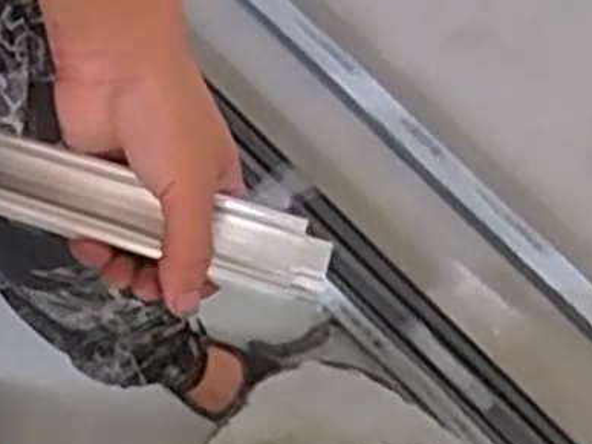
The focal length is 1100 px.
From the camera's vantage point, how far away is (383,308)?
1.417m

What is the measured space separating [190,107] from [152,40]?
32 mm

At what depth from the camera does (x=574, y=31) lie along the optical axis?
5.511 feet

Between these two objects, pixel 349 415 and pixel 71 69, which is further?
pixel 349 415

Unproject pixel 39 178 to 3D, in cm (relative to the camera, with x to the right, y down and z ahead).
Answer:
(-11.9, -2.0, 50.3)

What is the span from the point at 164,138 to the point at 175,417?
0.930 meters

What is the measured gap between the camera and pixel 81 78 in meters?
0.458

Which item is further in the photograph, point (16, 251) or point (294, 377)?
point (16, 251)

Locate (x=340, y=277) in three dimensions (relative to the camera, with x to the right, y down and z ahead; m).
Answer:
(0.055, 0.071, 1.409)

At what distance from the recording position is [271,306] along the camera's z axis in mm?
1397

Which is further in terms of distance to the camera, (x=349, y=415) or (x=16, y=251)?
(x=16, y=251)

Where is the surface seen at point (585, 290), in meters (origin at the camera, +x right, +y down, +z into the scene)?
(0.368, 0.089, 1.466)

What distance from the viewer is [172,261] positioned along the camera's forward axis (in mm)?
488

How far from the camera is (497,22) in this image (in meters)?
1.693

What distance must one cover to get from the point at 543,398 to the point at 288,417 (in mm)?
934

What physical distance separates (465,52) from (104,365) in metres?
0.760

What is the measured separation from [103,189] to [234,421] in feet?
0.423

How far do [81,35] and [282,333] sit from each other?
39.33 inches

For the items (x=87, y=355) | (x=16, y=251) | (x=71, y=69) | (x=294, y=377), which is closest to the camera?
(x=71, y=69)

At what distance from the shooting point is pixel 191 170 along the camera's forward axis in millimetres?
467

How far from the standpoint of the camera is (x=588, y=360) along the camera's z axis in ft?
4.734

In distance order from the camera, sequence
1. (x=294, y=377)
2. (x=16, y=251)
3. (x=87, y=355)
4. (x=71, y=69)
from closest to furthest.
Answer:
(x=71, y=69) → (x=294, y=377) → (x=16, y=251) → (x=87, y=355)

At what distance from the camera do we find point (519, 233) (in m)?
1.486
